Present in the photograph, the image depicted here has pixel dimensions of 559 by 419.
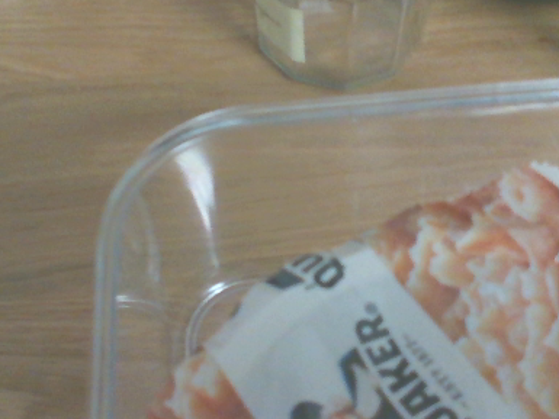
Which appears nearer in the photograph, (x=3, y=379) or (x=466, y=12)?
(x=3, y=379)

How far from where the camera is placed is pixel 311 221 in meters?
0.339

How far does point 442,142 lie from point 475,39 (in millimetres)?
63

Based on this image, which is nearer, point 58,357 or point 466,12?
point 58,357

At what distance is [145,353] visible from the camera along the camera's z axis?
31.2cm

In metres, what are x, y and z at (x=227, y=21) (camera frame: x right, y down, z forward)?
(-0.023, -0.085, 0.393)

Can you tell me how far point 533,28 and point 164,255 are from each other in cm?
19.1

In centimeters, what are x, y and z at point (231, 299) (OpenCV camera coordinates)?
(-1.8, 3.3, 32.3)

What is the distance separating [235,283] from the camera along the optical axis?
32.6cm

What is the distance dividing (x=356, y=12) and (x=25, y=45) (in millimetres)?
148

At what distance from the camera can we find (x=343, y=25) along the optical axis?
13.65 inches

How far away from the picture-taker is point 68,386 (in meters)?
0.307

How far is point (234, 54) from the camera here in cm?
38.3

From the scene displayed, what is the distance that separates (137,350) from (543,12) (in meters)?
0.231

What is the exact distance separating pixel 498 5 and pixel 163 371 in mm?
221

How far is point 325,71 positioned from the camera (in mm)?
367

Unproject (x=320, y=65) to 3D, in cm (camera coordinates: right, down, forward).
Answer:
(1.7, -6.0, 36.6)

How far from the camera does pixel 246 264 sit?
0.330m

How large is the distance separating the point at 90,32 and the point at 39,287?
0.125 meters

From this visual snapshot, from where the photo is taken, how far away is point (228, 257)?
332mm
